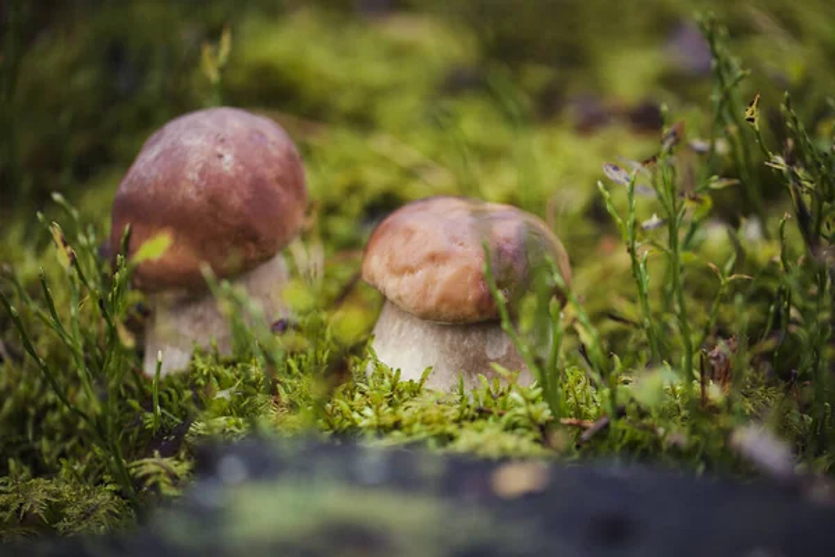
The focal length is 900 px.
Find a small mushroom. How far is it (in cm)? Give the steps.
Pixel: (208, 224)
Endpoints: (166, 372), (241, 110)
Size in the image = √((241 − 166)² + (372 − 110)²) = 273 px
Actual size ≈ 8.4 cm
Depth = focal length × actual size ÷ size in the image = 900 × 8.4 ÷ 273 = 27.7 cm
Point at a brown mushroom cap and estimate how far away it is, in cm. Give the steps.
Pixel: (454, 258)
Endpoints: (362, 266), (560, 247)
Size in the image = √((560 − 362)² + (266 − 247)²) = 199 px
Actual size ≈ 5.6 cm
Depth = focal length × actual size ÷ size in the image = 900 × 5.6 ÷ 199 = 25.3 cm
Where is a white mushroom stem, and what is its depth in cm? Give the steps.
Pixel: (444, 350)
Endpoints: (375, 337), (526, 366)
Size in the image = √((526 − 375)² + (366 − 337)²) = 154 px
Actual size ≈ 4.5 cm
Depth = focal length × actual size ÷ size in the image = 900 × 4.5 ÷ 154 = 26.3 cm
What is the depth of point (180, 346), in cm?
28.9
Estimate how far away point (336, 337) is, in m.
0.28
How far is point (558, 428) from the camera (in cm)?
22.5
